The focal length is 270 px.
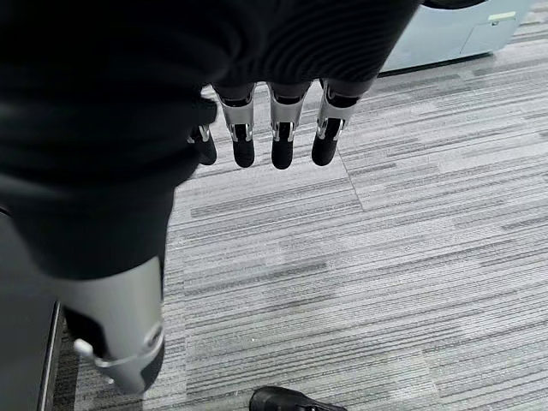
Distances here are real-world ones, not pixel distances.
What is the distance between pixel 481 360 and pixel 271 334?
1.282 ft

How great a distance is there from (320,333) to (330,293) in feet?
0.280

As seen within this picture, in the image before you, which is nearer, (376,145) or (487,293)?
(487,293)

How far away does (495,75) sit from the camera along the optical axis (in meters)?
0.809

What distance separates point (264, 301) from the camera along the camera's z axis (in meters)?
0.589

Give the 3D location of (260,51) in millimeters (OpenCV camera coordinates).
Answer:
(0, -42, 69)

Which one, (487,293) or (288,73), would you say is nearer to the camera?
(288,73)

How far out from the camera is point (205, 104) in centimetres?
6.1

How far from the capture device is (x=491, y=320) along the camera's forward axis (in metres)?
0.519

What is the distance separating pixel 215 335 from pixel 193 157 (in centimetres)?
57.2

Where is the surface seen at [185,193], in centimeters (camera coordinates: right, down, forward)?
(-20.5, -6.4, 74.0)

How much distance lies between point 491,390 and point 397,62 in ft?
2.843

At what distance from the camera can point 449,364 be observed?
1.621 ft

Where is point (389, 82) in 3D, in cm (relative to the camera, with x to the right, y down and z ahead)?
(40.2, -42.0, 84.5)

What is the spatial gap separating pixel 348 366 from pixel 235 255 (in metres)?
0.324

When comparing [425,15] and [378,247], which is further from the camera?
[425,15]

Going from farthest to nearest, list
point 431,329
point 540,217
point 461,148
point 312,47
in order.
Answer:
point 461,148 > point 540,217 > point 431,329 > point 312,47

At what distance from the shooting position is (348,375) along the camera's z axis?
1.667 feet

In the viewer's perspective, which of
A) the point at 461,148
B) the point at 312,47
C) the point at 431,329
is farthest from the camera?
the point at 461,148

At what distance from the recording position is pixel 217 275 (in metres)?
0.626

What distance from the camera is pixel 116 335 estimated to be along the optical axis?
0.227ft

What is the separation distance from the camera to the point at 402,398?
18.92 inches

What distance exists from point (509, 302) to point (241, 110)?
675mm
